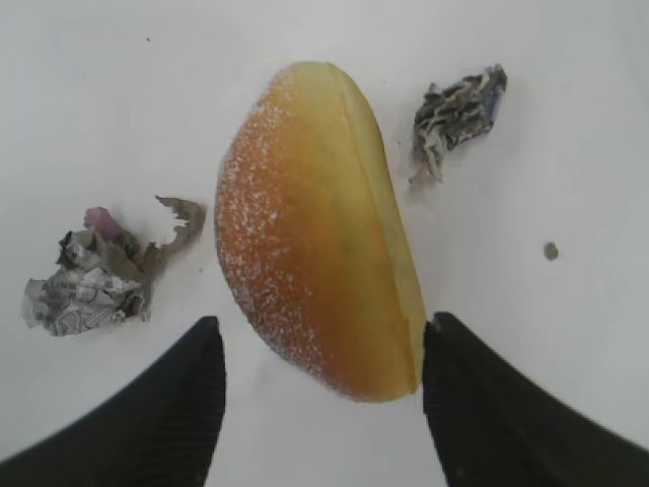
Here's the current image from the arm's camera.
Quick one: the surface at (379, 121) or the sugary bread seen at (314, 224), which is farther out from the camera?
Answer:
the surface at (379, 121)
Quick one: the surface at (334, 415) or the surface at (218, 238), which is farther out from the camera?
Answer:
the surface at (334, 415)
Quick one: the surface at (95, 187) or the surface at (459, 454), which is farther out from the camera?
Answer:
the surface at (95, 187)
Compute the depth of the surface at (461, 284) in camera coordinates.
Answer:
200 millimetres
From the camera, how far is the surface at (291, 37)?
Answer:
204 millimetres
